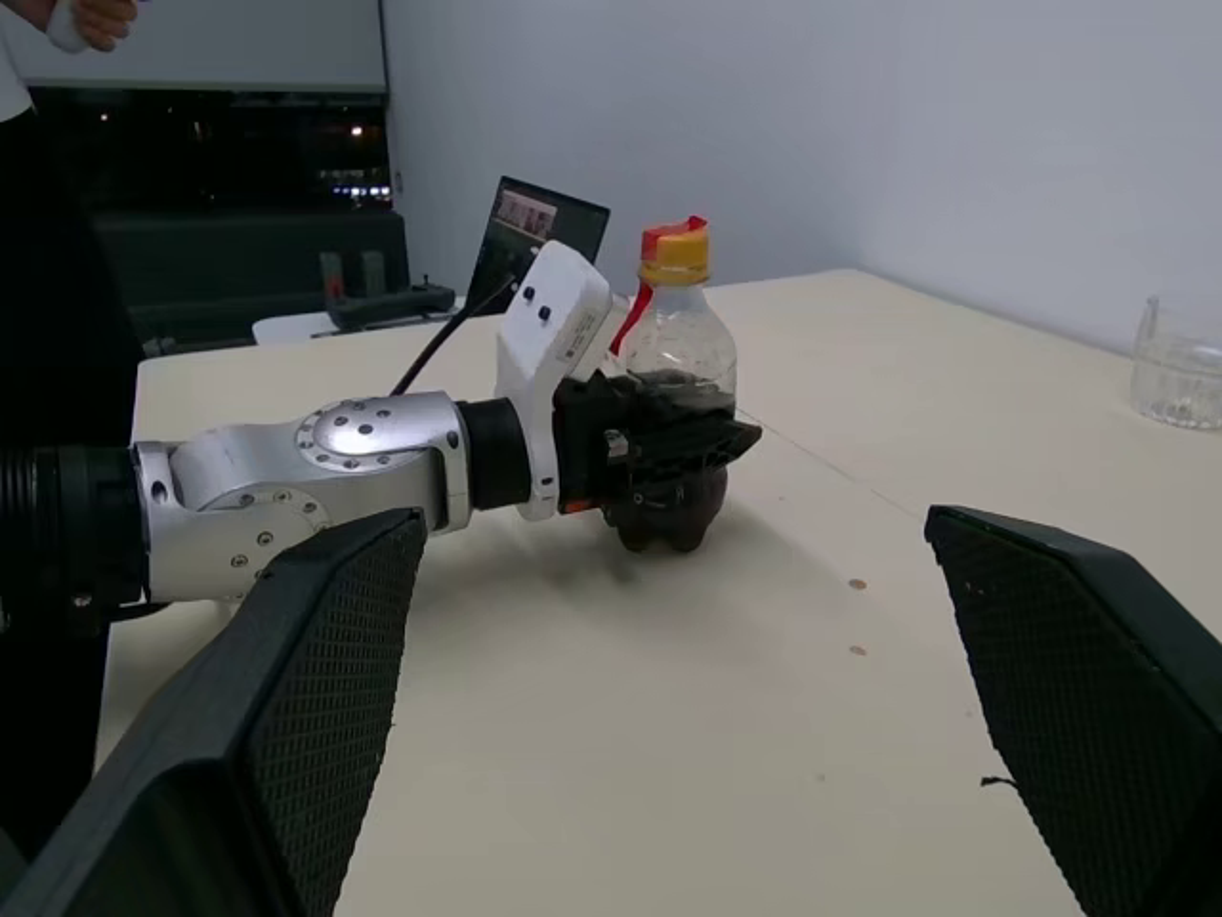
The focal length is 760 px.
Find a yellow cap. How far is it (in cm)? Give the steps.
Pixel: (673, 249)
Edge pixels: (642, 251), (709, 251)
Size in the image = 709 - 642 = 67 px
True size ≈ 3.3 cm
Distance = focal length × true size / size in the image = 760 × 3.3 / 67 = 37.4 cm
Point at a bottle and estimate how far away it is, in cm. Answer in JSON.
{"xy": [676, 352], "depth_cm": 37.0}
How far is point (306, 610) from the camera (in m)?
0.069
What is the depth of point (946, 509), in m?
0.099
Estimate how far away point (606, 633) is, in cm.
32.8
